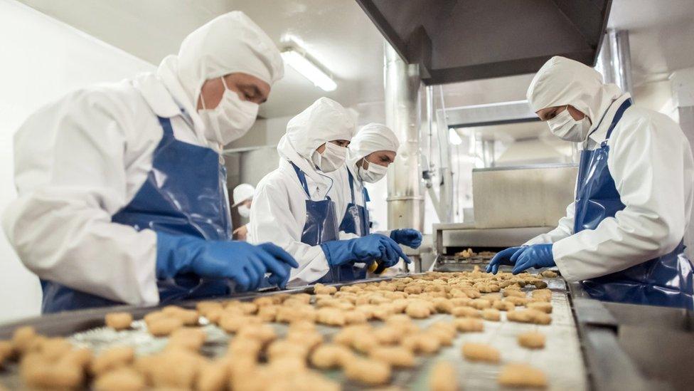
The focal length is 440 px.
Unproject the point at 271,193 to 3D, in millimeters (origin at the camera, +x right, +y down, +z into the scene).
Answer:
(-390, -11, 2297)

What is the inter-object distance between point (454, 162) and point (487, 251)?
7.05 metres

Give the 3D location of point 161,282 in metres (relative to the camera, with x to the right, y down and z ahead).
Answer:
(-0.58, 0.27, 1.40)

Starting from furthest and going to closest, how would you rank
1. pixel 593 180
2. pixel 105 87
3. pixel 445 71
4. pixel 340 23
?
pixel 340 23
pixel 445 71
pixel 593 180
pixel 105 87

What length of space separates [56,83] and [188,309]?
3592 millimetres

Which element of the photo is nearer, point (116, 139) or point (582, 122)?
point (116, 139)

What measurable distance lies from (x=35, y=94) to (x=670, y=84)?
713 centimetres

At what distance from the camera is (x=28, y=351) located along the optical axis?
0.81 metres

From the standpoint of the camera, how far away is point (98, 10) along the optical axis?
3.81m

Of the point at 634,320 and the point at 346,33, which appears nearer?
the point at 634,320

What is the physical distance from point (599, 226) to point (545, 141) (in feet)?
26.1

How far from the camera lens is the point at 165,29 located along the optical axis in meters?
4.20

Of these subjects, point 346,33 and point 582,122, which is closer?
point 582,122

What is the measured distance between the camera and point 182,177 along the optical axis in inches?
59.2

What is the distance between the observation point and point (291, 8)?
12.6 ft

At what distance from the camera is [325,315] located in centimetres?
114

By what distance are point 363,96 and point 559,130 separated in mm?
4224

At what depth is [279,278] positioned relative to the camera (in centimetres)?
157

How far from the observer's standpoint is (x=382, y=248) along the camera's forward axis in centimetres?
236

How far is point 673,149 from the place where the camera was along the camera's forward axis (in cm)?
179

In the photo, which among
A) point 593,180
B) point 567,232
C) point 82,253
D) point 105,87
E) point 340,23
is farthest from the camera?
point 340,23

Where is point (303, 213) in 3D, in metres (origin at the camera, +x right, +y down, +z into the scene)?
(-0.24, 0.10, 2.47)

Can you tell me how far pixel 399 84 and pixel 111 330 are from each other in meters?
2.91
